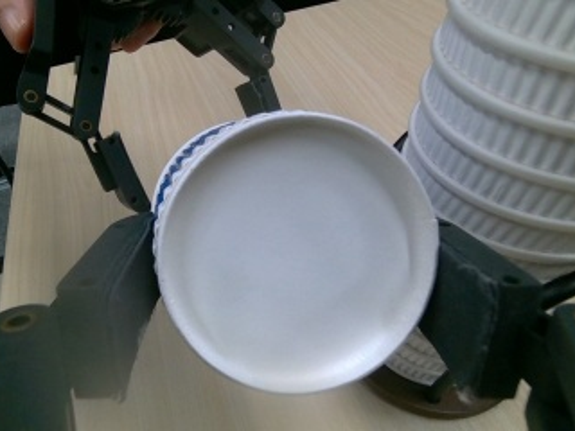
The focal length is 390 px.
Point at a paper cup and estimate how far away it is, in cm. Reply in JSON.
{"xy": [297, 248], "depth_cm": 8.1}
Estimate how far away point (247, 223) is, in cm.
7.9
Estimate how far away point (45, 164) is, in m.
0.374
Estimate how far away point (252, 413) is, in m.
0.220
